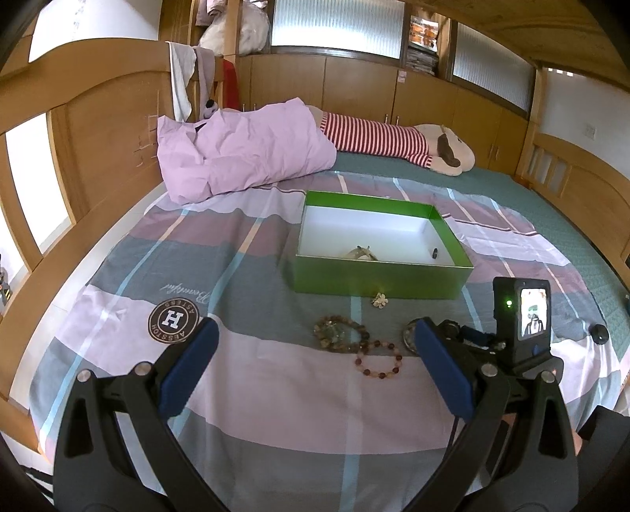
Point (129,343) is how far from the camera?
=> About 24.0 cm
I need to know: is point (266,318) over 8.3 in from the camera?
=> Yes
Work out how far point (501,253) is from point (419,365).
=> About 41.9 cm
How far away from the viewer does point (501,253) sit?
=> About 47.8 cm
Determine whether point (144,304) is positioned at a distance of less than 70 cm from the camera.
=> Yes
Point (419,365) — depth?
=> About 26.6 cm
